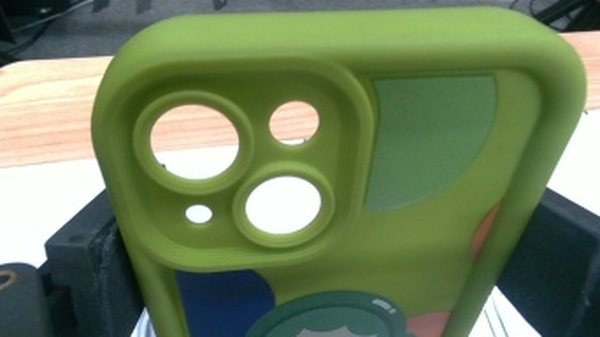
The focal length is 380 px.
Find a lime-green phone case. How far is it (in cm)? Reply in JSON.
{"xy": [328, 148], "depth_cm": 6.2}
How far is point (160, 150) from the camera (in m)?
0.237
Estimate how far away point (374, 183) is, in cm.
6.7
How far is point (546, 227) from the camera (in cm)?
7.3
